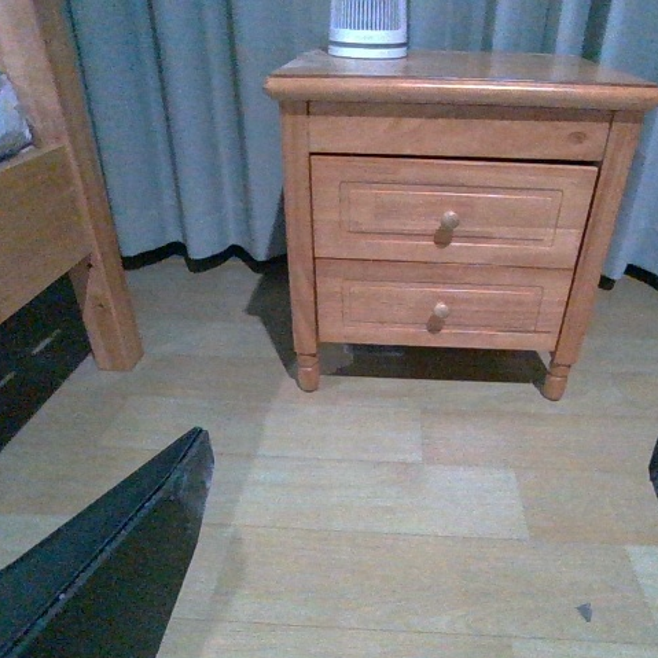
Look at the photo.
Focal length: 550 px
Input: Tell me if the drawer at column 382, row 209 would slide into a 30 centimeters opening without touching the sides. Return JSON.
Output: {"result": true}
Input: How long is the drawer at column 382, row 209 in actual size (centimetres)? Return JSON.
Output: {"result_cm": 35.6}
